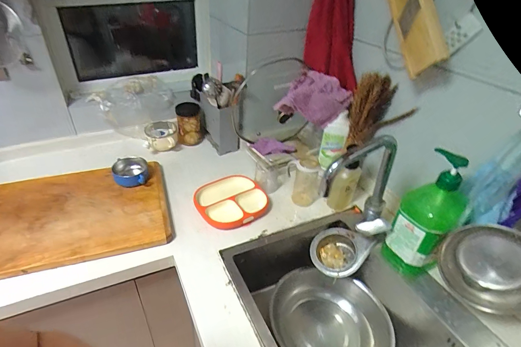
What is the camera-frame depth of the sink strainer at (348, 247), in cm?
82.4
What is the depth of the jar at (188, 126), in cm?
116.0
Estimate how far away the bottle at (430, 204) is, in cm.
65.3
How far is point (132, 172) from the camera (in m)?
0.920
